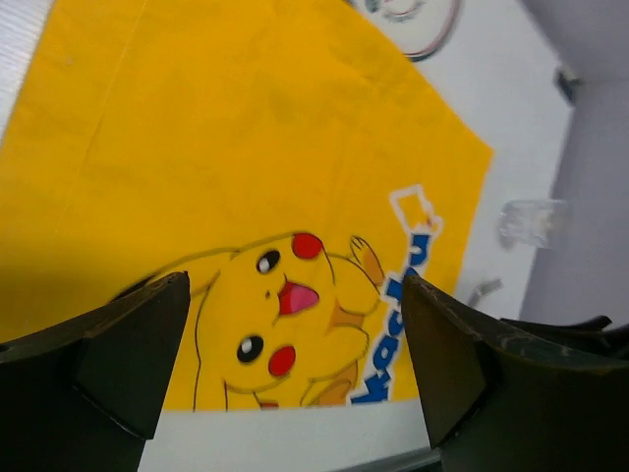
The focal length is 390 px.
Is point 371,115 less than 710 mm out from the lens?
yes
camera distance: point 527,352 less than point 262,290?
yes
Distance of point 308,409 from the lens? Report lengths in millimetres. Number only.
437
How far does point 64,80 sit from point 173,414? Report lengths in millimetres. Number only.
274
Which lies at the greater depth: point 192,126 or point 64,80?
point 192,126
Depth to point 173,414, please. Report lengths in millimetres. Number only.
335
